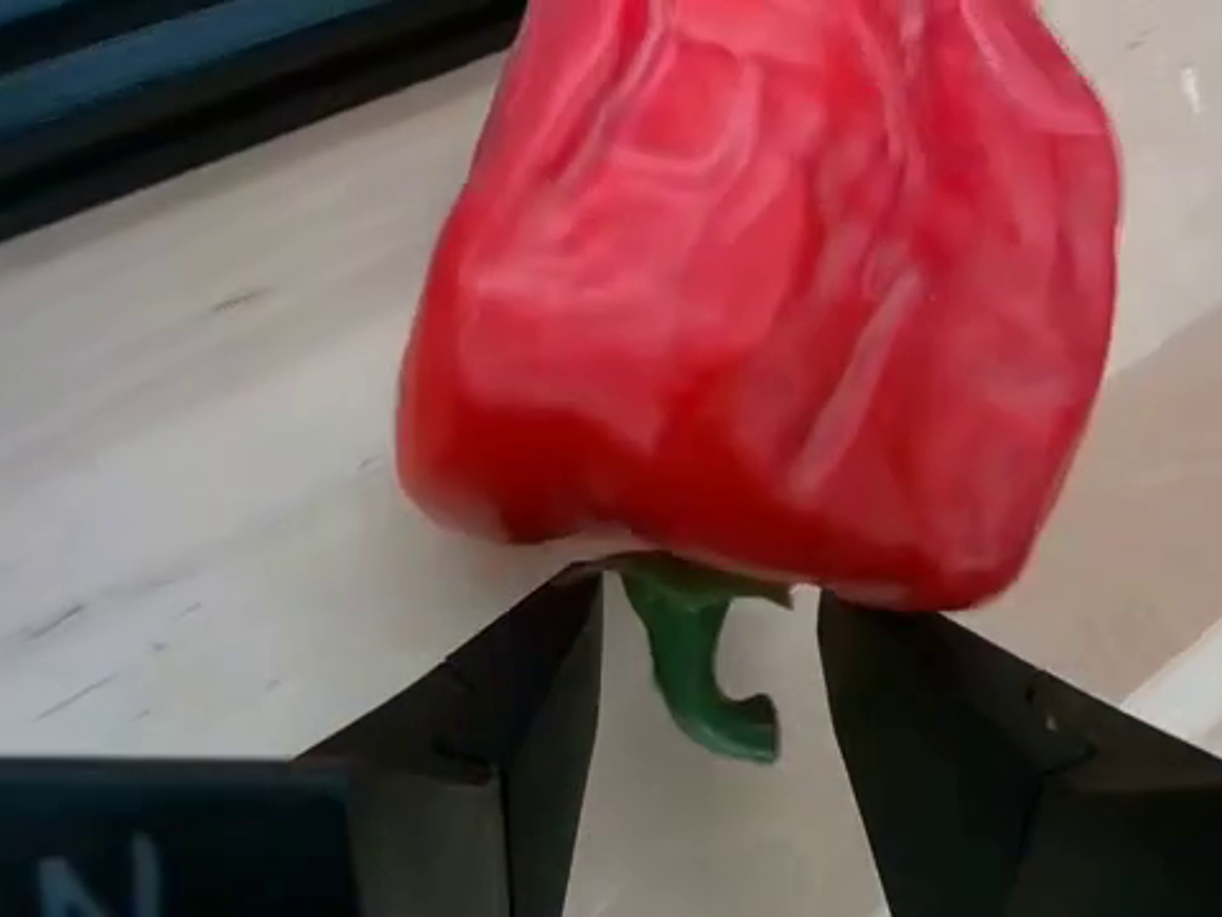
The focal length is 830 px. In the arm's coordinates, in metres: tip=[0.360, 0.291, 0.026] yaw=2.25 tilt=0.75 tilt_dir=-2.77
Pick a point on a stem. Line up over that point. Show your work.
Stem: at (693, 727)
Spot straight below the gripper: (715, 610)
Error right in the image: about 0.002 m
Error up in the image: about -0.013 m
Image right, in the arm's axes = (cos(yaw), sin(yaw)) = (cos(2.25), sin(2.25)) = (-0.628, 0.778)
Image up, in the arm's axes = (-sin(yaw), cos(yaw)) = (-0.778, -0.628)
Move = error right * image right + error up * image up = 0.002 * (-0.628, 0.778) + (-0.013) * (-0.778, -0.628) = (0.009, 0.010) m
Goal = tip + move = (0.360, 0.291) + (0.009, 0.010) = (0.369, 0.301) m
Length of the move = sqrt(0.009^2 + 0.010^2) = 0.013 m
Lined up already (within 0.02 m)? 0.013 < 0.02, so yes
